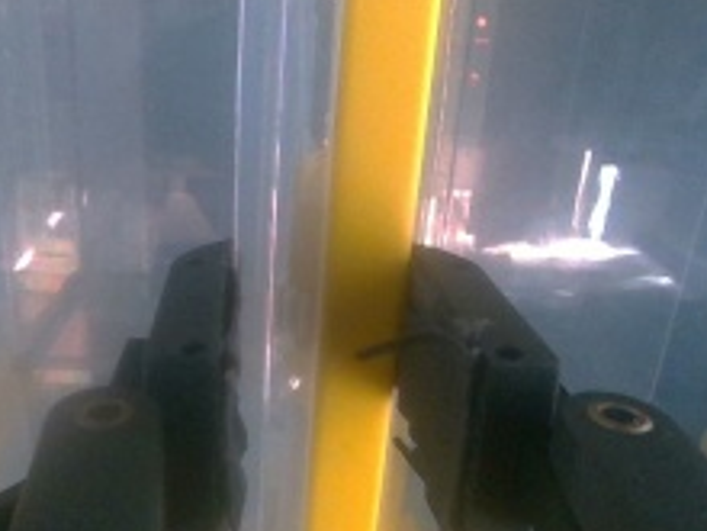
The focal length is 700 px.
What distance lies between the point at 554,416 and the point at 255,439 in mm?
37

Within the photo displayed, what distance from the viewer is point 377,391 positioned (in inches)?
3.67

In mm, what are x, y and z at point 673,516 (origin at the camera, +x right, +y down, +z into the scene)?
(26, 21, 62)

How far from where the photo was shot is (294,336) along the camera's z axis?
0.282ft

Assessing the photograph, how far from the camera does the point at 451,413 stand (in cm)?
7.9

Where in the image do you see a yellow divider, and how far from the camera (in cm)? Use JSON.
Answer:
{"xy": [371, 204], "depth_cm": 8.4}

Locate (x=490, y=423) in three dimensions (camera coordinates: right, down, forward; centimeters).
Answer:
(1.4, 1.6, 7.5)

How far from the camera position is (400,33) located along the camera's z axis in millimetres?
87

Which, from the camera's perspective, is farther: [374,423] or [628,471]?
[374,423]

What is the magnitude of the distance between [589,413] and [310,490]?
47 mm

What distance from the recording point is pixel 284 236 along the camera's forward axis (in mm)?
81

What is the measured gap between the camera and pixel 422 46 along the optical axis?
3.56 inches

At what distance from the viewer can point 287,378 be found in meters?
0.09

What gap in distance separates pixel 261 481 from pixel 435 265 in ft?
0.13

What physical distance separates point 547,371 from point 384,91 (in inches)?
1.45

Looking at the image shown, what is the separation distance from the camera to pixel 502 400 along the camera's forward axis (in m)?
0.07

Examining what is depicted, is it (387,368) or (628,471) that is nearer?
(628,471)
